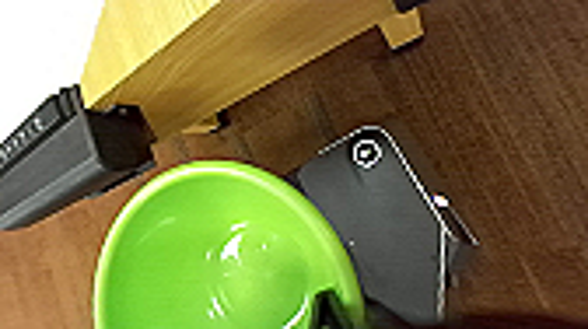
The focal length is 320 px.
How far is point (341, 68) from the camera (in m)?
0.95
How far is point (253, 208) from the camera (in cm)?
16.6
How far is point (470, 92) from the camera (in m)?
0.80
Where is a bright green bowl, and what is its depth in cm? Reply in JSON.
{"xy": [222, 253], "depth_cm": 17.7}
